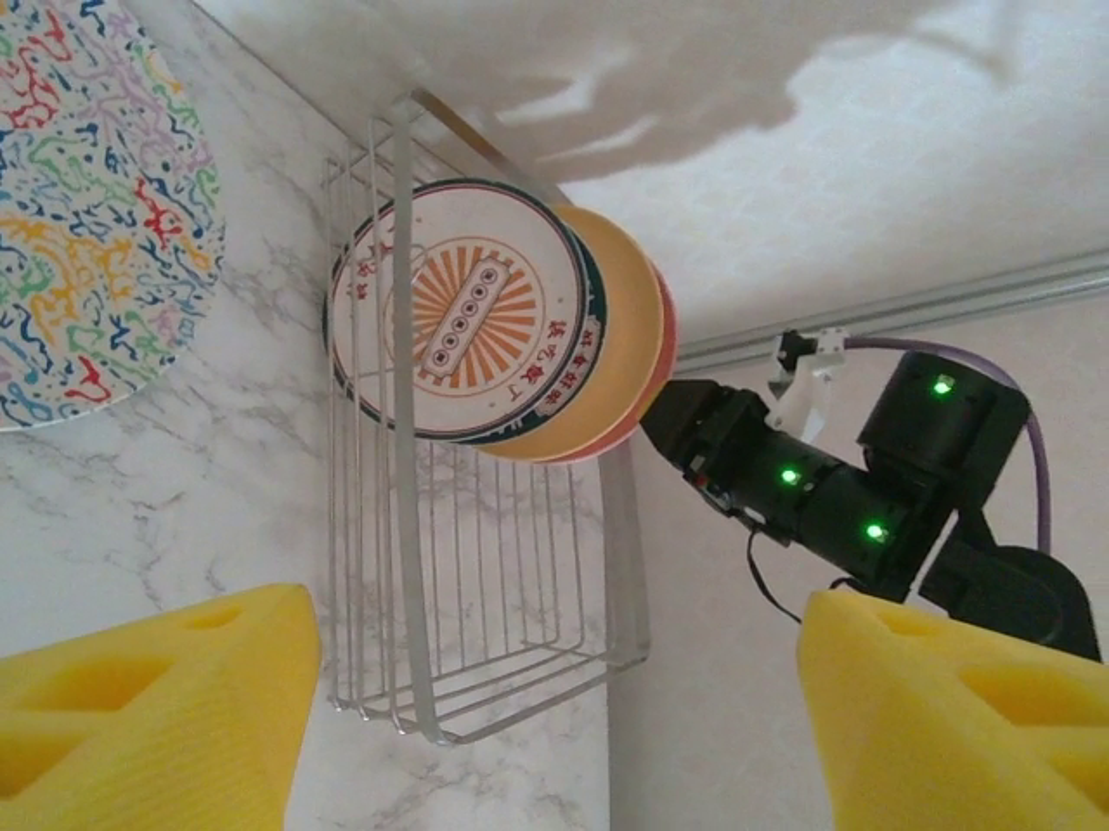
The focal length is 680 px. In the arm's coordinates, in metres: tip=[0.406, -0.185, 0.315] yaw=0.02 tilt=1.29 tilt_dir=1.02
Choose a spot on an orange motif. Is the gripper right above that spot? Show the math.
Orange motif: pixel (494, 326)
Spot straight below the gripper: left of the image
Offset right in the image ≈ 0.230 m
Offset up in the image ≈ 0.226 m
Image right, in the arm's axes = (cos(yaw), sin(yaw)) = (cos(0.02), sin(0.02)) = (1.000, 0.020)
Image up, in the arm's axes = (-sin(yaw), cos(yaw)) = (-0.020, 1.000)
Move = offset right × image right + offset up × image up = 0.230 × (1.000, 0.020) + 0.226 × (-0.020, 1.000) = (0.225, 0.231) m
Target = tip + move = (0.406, -0.185) + (0.225, 0.231) = (0.631, 0.046) m
Distance to move = √(0.225² + 0.231²) = 0.322 m
Lined up (within 0.02 m)? 0.322 ≥ 0.02, so no
